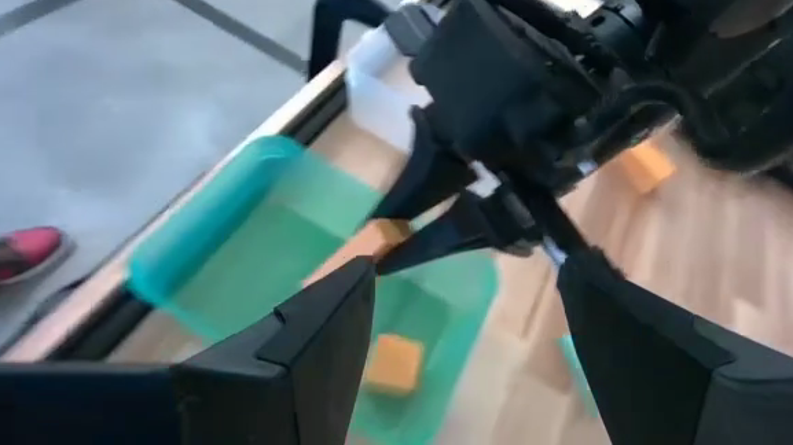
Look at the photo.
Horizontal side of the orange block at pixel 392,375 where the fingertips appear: right
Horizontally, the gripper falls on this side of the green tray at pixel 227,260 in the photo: right
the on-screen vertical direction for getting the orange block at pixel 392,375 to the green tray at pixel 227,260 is up
